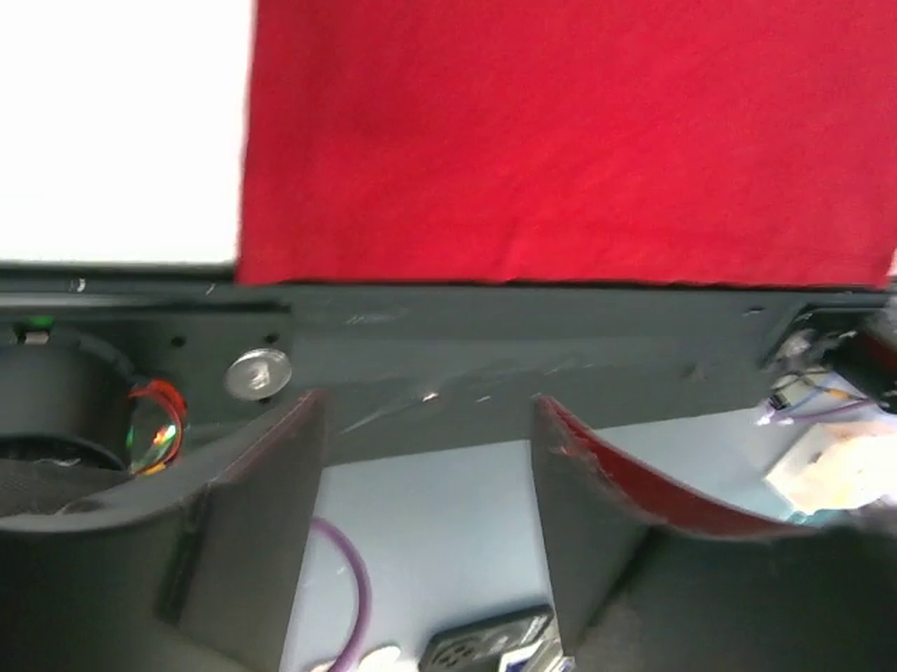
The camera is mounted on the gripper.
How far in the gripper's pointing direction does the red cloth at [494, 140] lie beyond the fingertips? 14.3 centimetres
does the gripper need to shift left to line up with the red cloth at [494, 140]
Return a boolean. false
